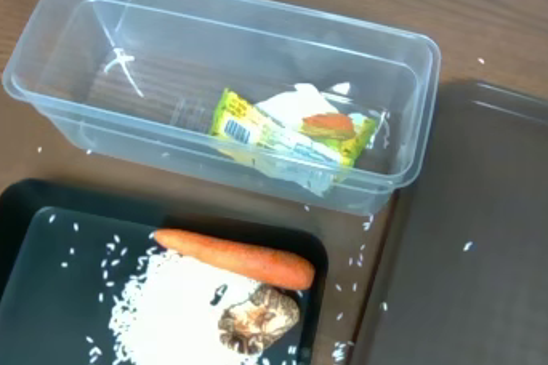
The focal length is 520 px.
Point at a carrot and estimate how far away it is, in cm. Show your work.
Pixel: (265, 264)
Edges: (155, 237), (313, 277)
Apparent size = √((313 - 155)² + (277 - 237)²) = 163 px
Real size ≈ 13.5 cm
Depth = focal length × real size / apparent size = 520 × 13.5 / 163 = 43.1 cm
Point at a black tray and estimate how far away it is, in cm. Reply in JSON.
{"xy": [16, 336], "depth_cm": 41.5}
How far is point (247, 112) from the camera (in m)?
0.43
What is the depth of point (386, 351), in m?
0.42
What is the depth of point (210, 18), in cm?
44.3
